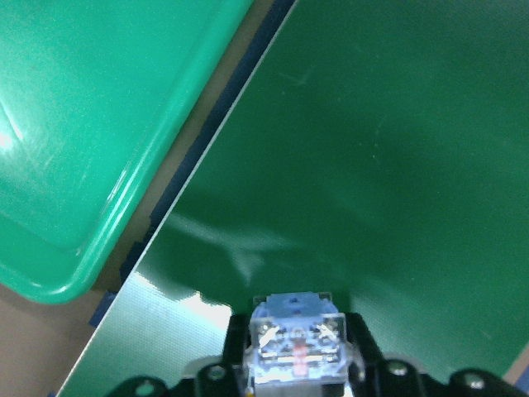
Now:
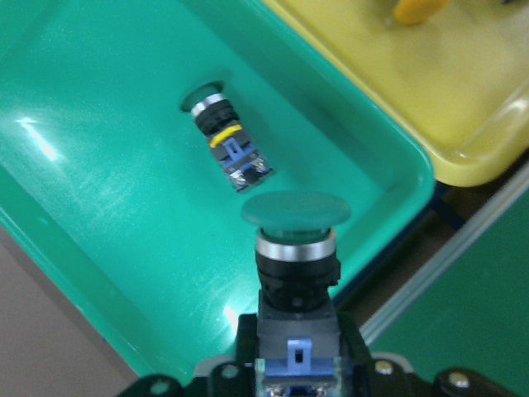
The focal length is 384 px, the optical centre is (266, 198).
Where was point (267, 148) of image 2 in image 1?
out of view
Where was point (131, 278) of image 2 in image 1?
out of view
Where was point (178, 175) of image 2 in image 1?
out of view
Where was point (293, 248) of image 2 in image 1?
out of view
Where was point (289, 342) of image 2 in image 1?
moved
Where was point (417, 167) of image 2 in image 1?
out of view
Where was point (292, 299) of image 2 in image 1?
moved
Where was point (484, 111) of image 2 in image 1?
out of view
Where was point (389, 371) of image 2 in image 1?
on the gripper
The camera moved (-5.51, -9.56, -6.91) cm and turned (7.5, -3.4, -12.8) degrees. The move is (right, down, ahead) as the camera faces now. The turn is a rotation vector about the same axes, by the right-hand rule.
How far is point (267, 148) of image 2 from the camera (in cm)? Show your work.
Match in image 1: out of view, so can't triangulate
Depth ≈ 28.7 cm
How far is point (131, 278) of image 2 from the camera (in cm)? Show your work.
Match in image 1: out of view, so can't triangulate
Depth ≈ 29.7 cm
